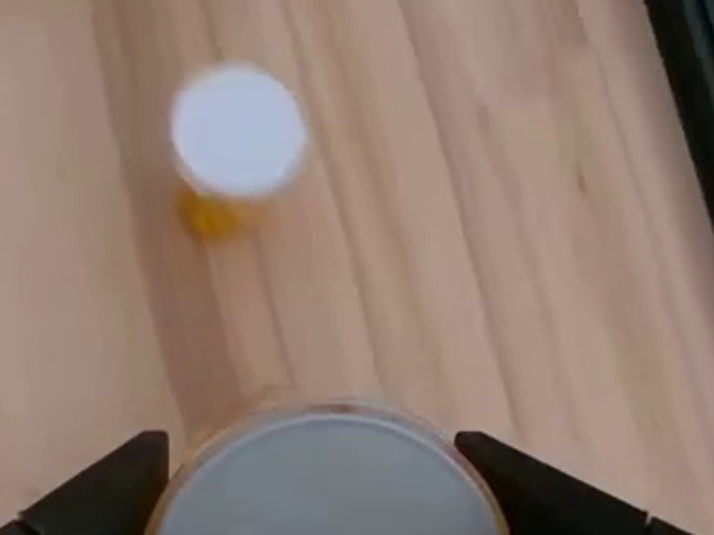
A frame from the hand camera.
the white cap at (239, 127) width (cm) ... 4.6
